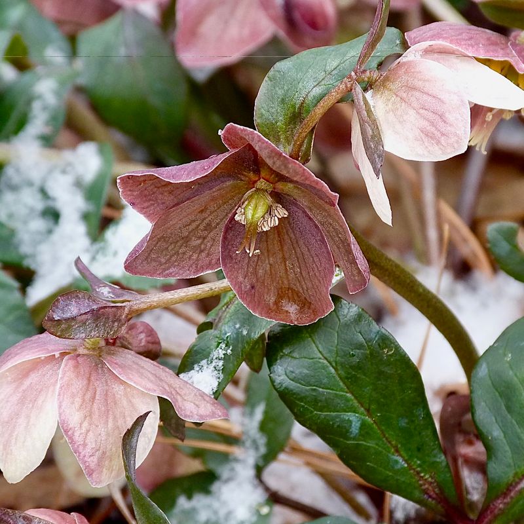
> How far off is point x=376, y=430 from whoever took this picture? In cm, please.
25.1
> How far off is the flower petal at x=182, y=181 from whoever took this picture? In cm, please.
21.1
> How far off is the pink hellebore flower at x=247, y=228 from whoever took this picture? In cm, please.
23.1
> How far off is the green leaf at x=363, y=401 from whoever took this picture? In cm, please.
24.8
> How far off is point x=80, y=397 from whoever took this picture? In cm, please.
22.4
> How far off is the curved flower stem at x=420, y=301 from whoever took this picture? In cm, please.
25.4
